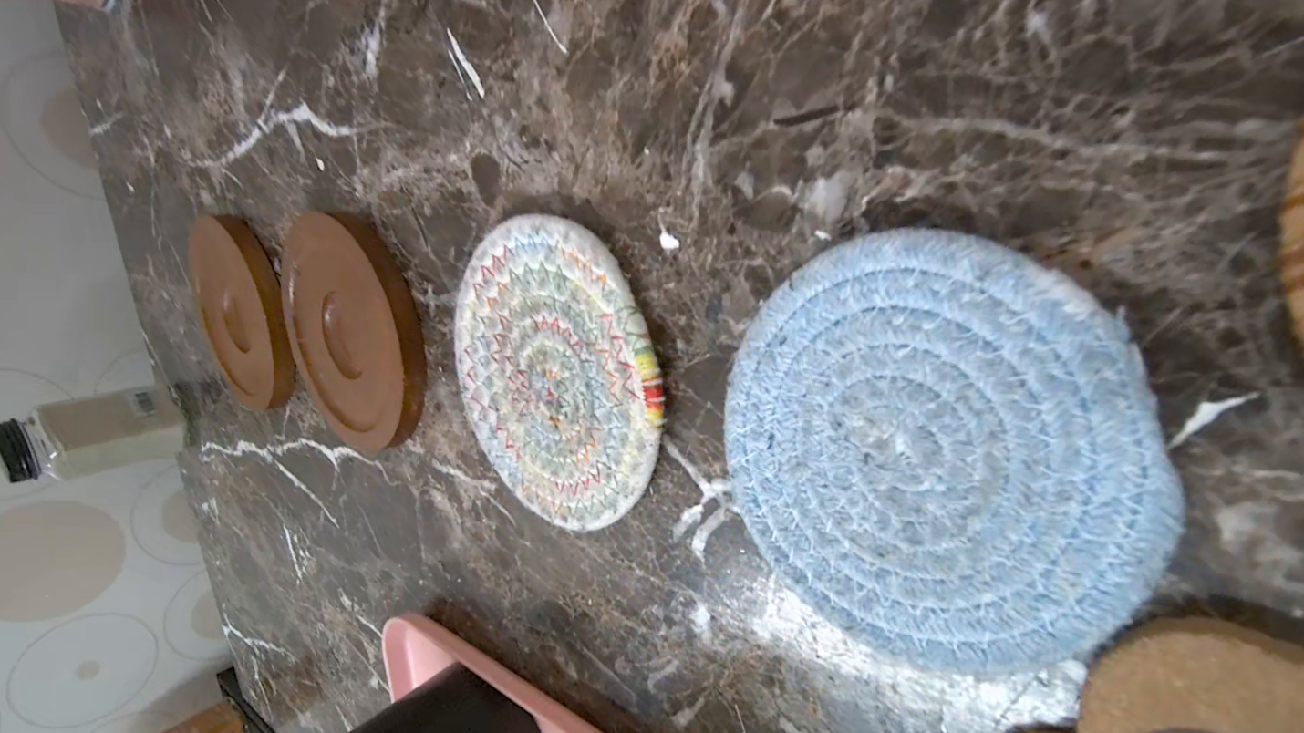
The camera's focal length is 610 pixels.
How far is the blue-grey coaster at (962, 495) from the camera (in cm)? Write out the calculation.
True span ≈ 9.9 cm
Edges: (863, 639), (1045, 269)
Span in the image = √((1045 - 863)² + (639 - 269)²) = 412 px
Distance = focal length × true span / span in the image = 610 × 9.9 / 412 = 14.7 cm
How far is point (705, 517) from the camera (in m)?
0.205
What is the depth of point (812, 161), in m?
0.154
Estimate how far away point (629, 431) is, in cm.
20.4
